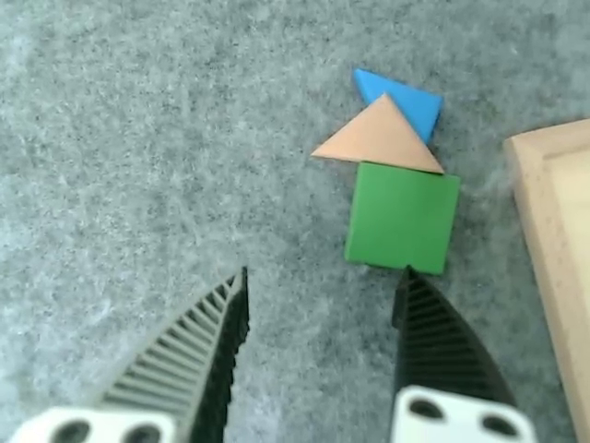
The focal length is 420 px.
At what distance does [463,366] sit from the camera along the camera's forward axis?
0.284 ft

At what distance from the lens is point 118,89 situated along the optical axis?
0.503ft

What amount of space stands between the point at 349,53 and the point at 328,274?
79mm

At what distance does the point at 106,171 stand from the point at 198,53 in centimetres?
5.4

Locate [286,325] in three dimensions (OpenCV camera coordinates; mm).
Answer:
(-3, 35, 144)

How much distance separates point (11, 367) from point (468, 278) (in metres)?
0.165

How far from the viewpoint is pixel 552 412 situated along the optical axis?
13.7cm

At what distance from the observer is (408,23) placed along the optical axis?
148mm

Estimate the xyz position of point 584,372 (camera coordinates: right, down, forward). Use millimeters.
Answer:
(92, 47, 132)

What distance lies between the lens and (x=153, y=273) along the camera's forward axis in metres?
0.148

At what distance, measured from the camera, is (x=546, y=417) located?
138 mm

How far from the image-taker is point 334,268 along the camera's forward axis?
144 mm

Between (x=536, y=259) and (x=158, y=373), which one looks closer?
(x=158, y=373)

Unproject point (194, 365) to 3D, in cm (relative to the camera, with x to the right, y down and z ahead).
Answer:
(-2.0, 2.9, 8.5)

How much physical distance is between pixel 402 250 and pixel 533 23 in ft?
0.305

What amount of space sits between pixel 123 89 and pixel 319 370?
0.123 meters

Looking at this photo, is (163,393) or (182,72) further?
(182,72)

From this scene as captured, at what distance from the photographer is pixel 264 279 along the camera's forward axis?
0.146m

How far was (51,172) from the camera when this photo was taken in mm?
153

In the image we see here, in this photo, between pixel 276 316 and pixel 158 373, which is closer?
pixel 158 373

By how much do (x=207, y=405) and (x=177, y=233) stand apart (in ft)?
0.258
